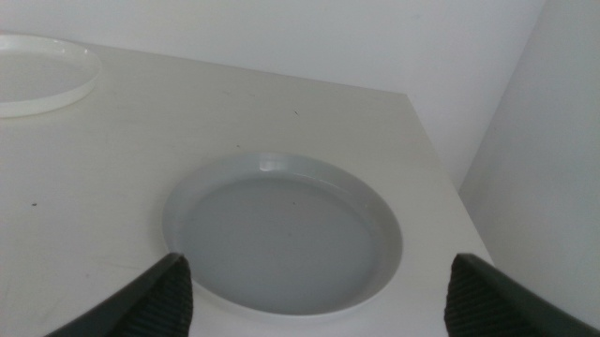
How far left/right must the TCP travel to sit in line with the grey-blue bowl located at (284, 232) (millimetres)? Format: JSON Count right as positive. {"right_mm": -20}
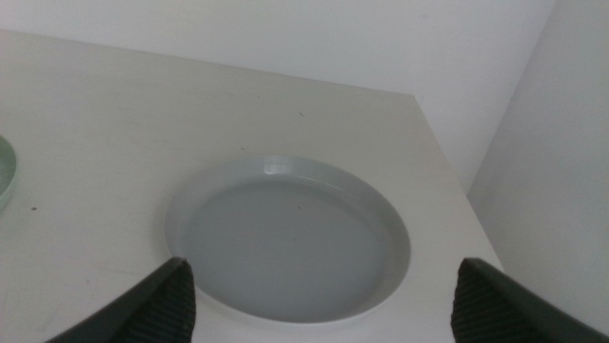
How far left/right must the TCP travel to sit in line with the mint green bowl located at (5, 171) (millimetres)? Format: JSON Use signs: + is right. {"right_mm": -251}
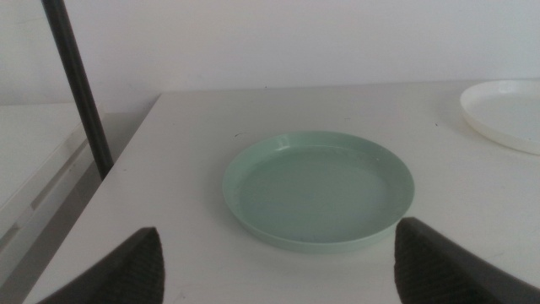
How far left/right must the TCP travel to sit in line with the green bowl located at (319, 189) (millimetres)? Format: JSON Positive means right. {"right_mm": 48}
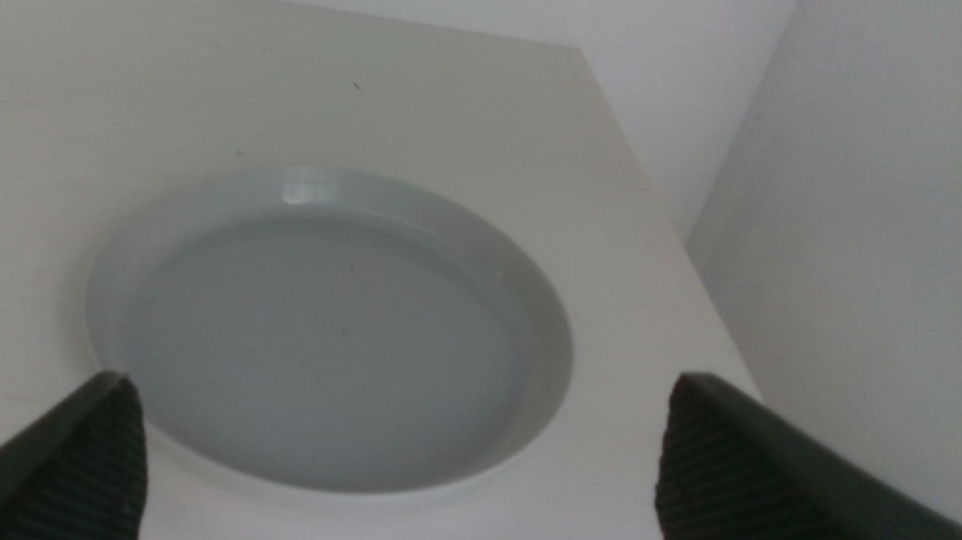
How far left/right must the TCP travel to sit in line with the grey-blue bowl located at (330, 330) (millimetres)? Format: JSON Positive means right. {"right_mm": -21}
